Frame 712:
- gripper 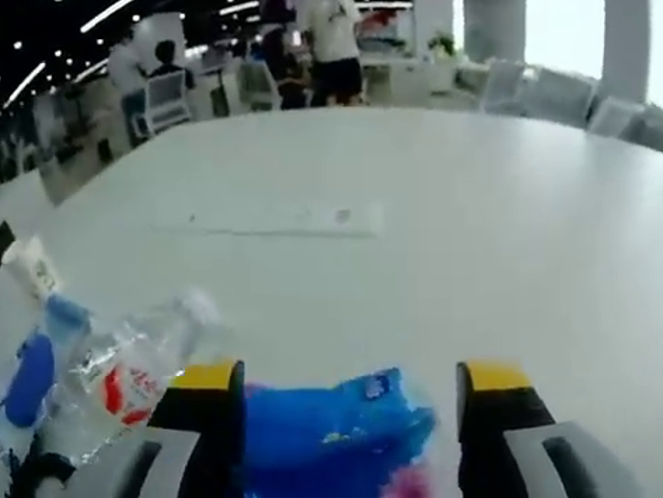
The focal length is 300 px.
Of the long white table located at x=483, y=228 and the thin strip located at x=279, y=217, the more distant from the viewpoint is the thin strip.
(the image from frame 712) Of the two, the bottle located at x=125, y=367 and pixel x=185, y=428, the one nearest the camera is pixel x=185, y=428.
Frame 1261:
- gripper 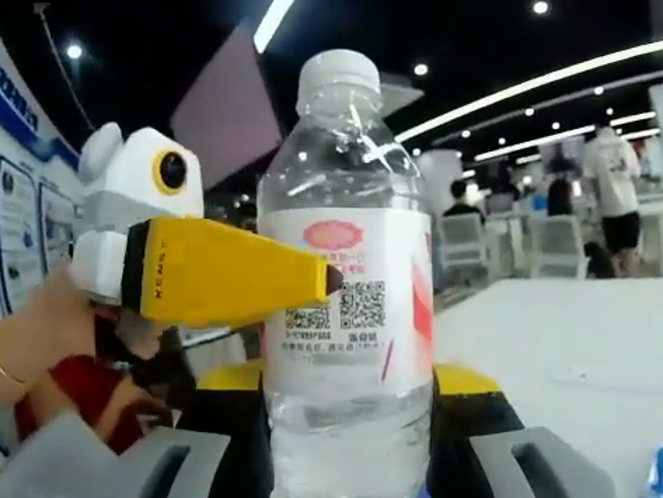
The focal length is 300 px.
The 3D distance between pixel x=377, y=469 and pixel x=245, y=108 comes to 73cm.
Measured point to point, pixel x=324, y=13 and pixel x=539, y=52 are 261cm apart.
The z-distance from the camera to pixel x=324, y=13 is 198cm.
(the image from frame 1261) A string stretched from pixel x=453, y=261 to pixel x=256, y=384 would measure 303cm.
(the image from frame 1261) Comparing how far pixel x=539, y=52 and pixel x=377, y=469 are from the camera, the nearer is pixel x=377, y=469.
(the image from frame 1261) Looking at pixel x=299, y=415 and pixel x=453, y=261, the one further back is pixel x=453, y=261.
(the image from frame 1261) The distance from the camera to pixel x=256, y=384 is 9cm.
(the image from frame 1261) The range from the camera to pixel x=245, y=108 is 64cm.
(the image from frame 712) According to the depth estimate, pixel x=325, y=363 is 19cm from the camera.
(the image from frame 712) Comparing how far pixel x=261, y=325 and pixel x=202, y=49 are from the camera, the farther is pixel x=202, y=49.
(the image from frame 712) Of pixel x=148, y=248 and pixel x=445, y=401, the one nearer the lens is pixel x=445, y=401.
